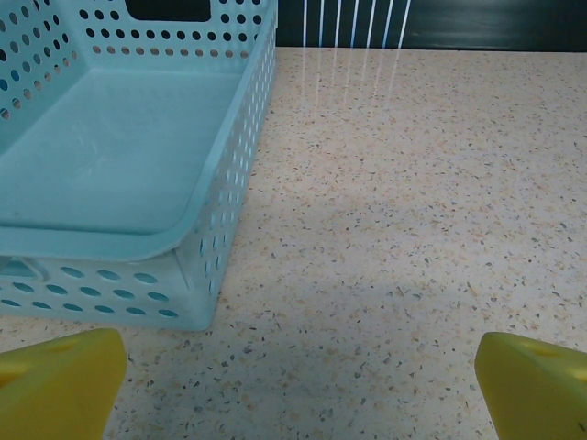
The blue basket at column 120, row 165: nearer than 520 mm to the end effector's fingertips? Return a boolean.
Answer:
True
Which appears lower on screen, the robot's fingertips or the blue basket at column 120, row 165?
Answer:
The robot's fingertips
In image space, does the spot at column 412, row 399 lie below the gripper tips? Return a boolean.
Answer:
True
